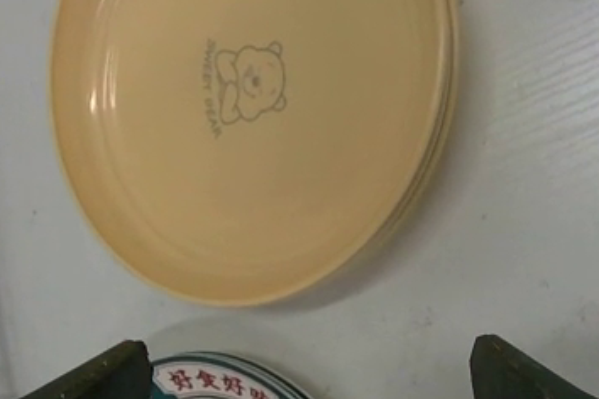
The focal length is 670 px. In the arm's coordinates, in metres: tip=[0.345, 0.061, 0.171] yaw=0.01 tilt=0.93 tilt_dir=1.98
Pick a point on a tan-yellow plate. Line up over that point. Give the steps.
Tan-yellow plate: pixel (252, 44)
Spot straight below the gripper: (485, 296)
Error right in the picture: about -0.099 m
Error up in the picture: about 0.112 m
Picture right, in the arm's axes = (cos(yaw), sin(yaw)) = (cos(0.01), sin(0.01)) = (1.000, 0.010)
Picture up, in the arm's axes = (-sin(yaw), cos(yaw)) = (-0.010, 1.000)
Move = error right * picture right + error up * picture up = -0.099 * (1.000, 0.010) + 0.112 * (-0.010, 1.000) = (-0.100, 0.111) m
Goal = tip + move = (0.345, 0.061) + (-0.100, 0.111) = (0.245, 0.172) m
Length of the move = sqrt((-0.100)^2 + 0.111^2) = 0.149 m
Already lined up (within 0.02 m)? 0.149 >= 0.02, so no
